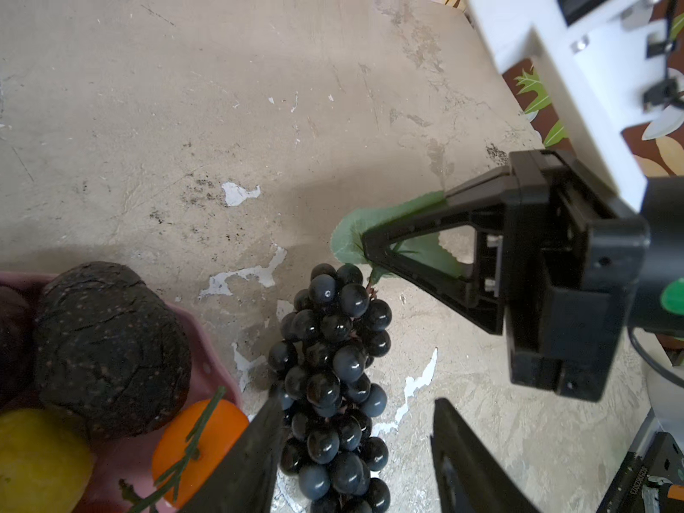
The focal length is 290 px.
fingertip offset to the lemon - 0.13m left, 0.03m down and 0.00m forward.
